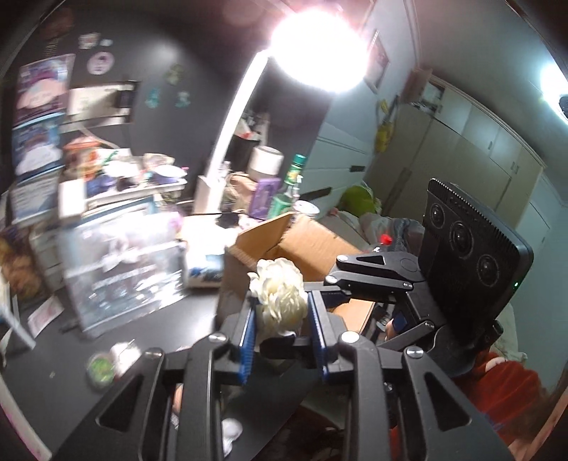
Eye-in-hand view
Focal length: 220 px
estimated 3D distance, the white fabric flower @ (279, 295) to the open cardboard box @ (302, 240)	27.9 centimetres.
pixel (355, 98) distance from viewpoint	108.2 centimetres.
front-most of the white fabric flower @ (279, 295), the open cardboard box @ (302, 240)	The white fabric flower.
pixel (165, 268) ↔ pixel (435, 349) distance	40.9 centimetres.
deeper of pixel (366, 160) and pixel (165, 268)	Pixel (366, 160).
